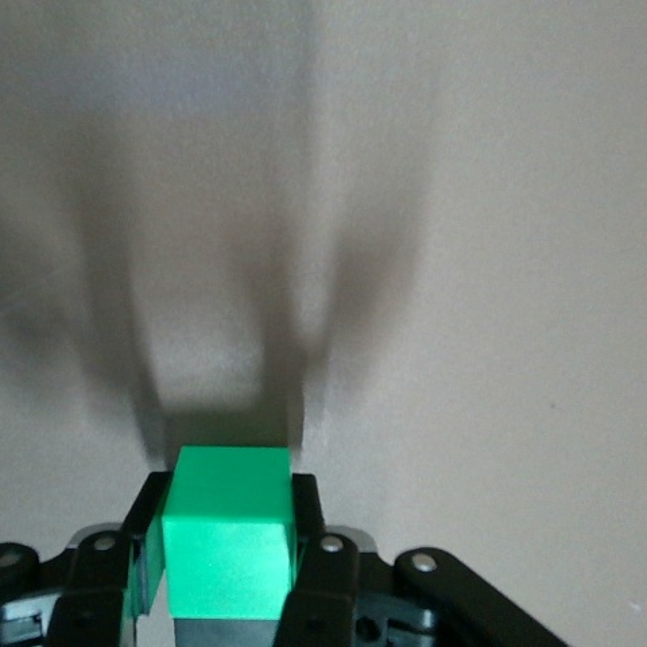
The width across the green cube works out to 33 mm.
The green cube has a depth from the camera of 131 mm.
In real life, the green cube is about 47 mm long.
